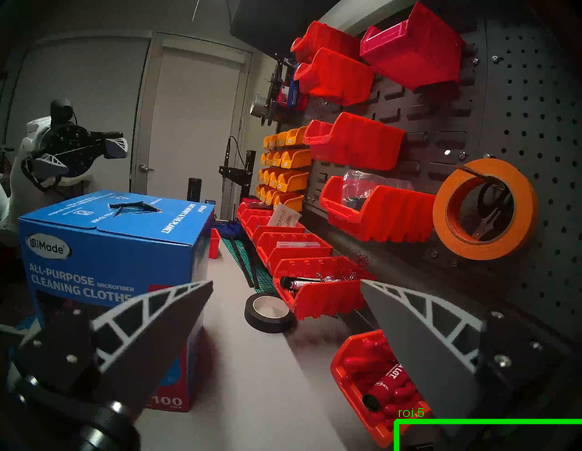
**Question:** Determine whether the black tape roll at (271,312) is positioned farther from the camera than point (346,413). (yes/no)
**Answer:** Yes

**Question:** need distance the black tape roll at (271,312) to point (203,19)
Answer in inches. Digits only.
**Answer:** 116.0

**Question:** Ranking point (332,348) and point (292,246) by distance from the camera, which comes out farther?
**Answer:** point (292,246)

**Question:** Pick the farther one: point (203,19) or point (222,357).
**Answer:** point (203,19)

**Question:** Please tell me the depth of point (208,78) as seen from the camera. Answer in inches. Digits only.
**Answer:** 86.6

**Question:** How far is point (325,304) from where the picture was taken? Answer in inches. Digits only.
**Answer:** 14.5

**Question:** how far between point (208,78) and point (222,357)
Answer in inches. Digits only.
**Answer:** 105.3

